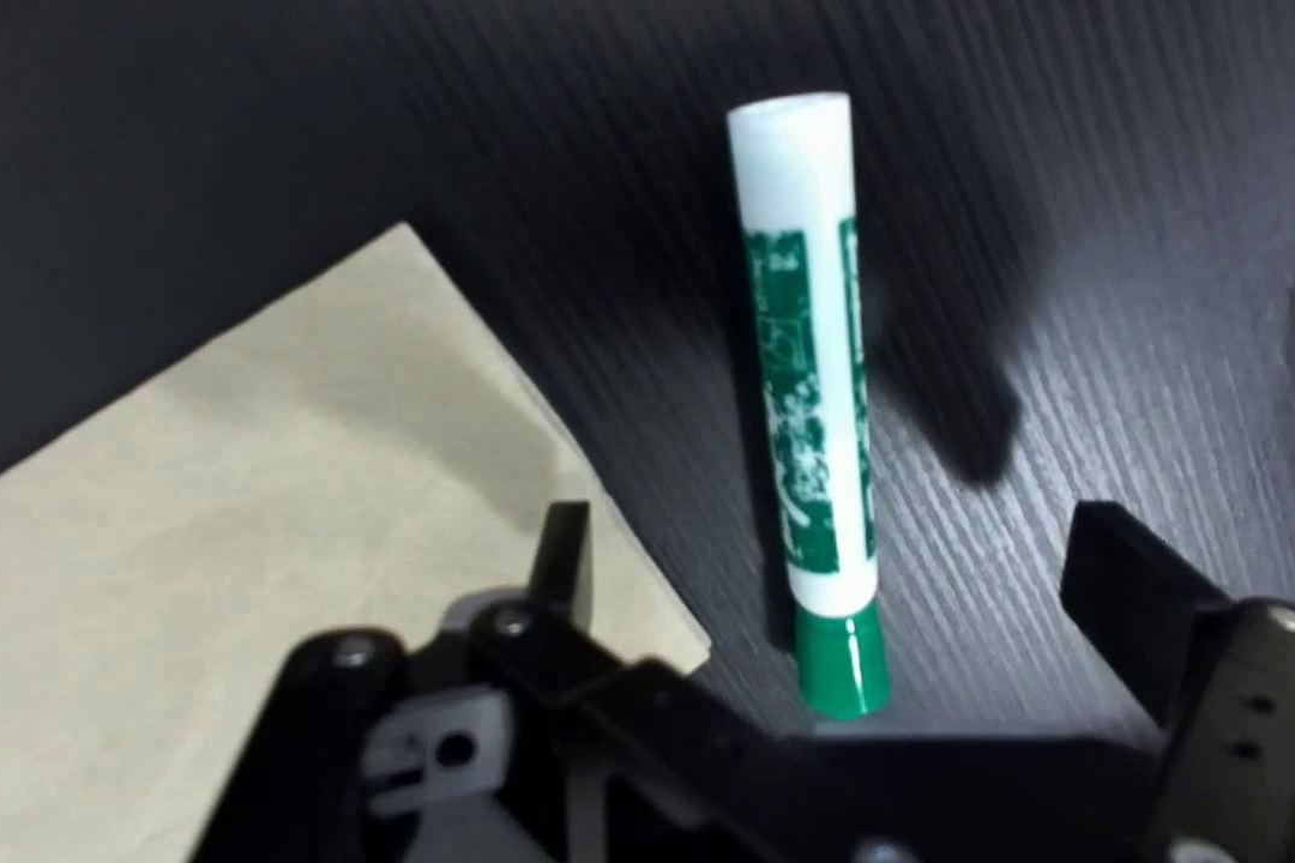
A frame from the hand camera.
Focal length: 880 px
Determine whether the green marker seen at (811, 400) is wider than 3 centimetres. Reply YES or NO.
NO
Checking: how far is the dark table seen at (1157, 289) from my camera right now? Give it in centimeters. Spell it out.
sixteen centimetres
Say the depth of the green marker seen at (811, 400). Give it in centimeters. Spell it out.
fifteen centimetres
